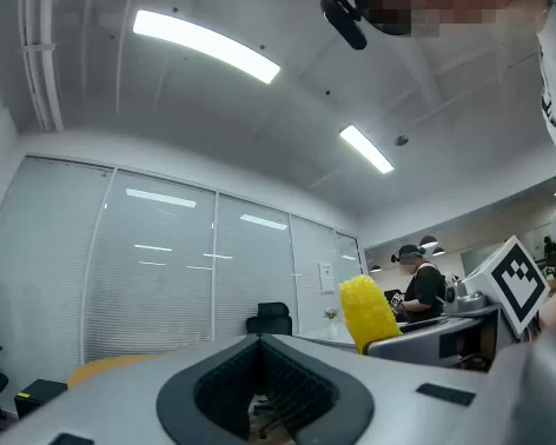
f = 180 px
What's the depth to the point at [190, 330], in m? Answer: approximately 1.214 meters
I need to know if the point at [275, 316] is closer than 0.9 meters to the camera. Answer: no
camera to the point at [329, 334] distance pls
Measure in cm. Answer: approximately 147.6 centimeters
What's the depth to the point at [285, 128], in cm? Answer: approximately 263.4 centimeters
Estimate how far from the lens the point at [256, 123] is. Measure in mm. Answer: approximately 2510 millimeters
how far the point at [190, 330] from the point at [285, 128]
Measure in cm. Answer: approximately 287.0 centimeters
